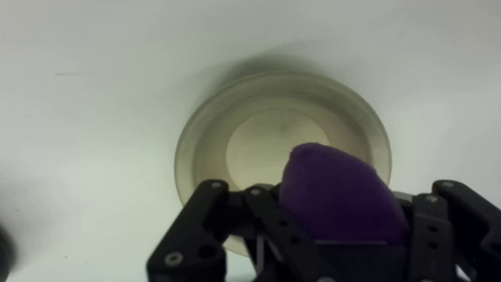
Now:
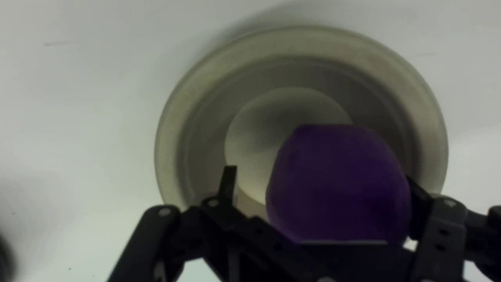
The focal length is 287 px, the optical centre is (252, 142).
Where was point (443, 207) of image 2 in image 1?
on the gripper
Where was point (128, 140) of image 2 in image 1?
[123, 151]
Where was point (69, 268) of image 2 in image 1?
[65, 257]
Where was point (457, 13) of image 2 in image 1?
[375, 69]
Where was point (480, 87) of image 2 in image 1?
[392, 120]
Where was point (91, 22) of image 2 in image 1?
[97, 60]
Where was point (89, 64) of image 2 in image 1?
[93, 92]
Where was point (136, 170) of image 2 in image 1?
[129, 176]
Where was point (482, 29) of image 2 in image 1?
[392, 81]
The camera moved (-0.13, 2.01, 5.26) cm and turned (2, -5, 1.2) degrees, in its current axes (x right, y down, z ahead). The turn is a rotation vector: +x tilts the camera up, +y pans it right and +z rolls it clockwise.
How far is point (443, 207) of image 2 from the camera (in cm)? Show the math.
In image 1: it moves with the camera, so can't triangulate
Depth by eye ≈ 11.2 cm
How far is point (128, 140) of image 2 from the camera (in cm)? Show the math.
In image 1: (123, 151)
Lens distortion: small
Corrected for the turn = (123, 151) rotated by (-2, 5, -1.2) degrees = (152, 163)
Parallax in x = 152 - 128 = 24 px
Pixels from centre = 152 - 252 = -100 px
Depth = (focal length · move right - pixels from centre · move ahead) / parallax = (287 · (-0.13) - (-100) · 5.26) / 24 = (-37.31 - (-526)) / 24 = 488.69 / 24 = 20.4 cm
